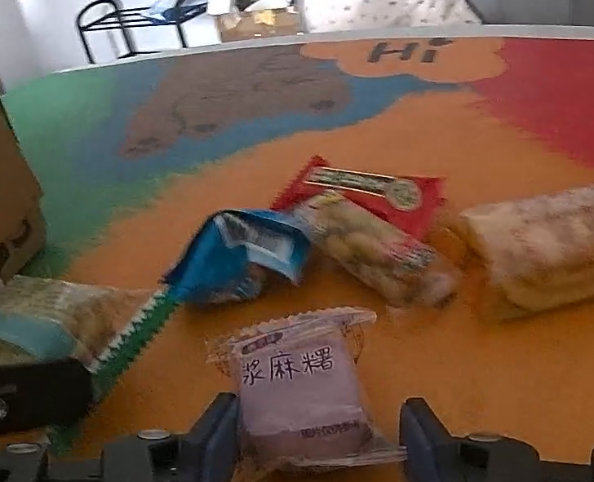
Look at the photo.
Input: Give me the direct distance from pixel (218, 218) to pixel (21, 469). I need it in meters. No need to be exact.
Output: The distance is about 0.15 meters.
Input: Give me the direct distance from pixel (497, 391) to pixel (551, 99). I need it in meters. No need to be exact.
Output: The distance is about 0.21 meters.
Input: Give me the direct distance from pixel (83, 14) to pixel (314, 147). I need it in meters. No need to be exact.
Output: The distance is about 2.31 meters.
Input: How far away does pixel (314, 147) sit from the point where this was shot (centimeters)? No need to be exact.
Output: It's 33 centimeters away.
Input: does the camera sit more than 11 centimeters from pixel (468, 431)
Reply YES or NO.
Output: YES
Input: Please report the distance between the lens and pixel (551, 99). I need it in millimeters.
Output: Estimated at 319 millimeters.
